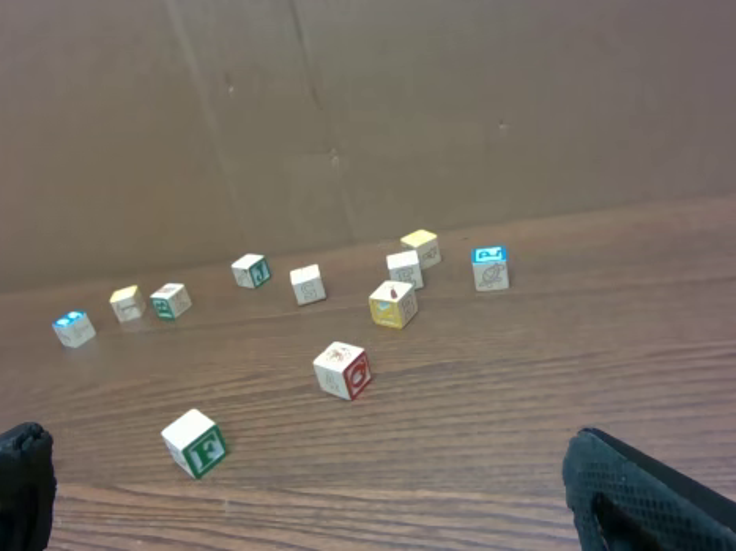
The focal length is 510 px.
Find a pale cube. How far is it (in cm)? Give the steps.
Pixel: (194, 441)
Endpoints: (176, 420), (215, 465)
Size in pixels = √((215 − 176)² + (465 − 420)²) = 60 px
Physical size ≈ 4.2 cm
Depth = focal length × physical size / size in pixels = 510 × 4.2 / 60 = 35.7 cm
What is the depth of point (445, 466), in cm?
31.0
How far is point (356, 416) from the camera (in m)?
0.370
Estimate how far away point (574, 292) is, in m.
0.437
